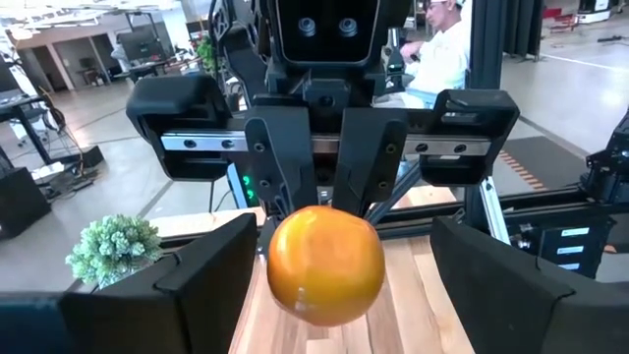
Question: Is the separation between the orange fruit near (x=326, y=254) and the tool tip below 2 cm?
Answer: no

